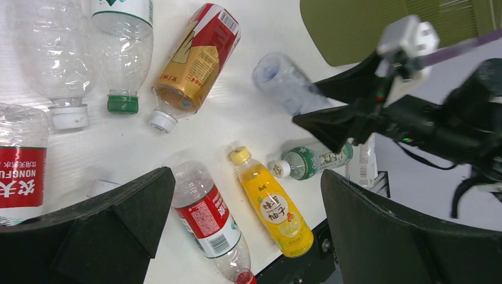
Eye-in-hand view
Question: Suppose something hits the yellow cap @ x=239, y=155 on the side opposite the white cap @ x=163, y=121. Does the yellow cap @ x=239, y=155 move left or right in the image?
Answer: left

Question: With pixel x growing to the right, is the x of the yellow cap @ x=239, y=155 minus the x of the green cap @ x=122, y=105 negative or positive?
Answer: positive

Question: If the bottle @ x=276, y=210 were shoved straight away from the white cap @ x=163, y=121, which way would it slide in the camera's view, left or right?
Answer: right

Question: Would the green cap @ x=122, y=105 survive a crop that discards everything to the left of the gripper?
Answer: no

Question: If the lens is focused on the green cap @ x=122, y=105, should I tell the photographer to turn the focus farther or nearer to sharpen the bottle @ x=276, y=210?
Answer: farther

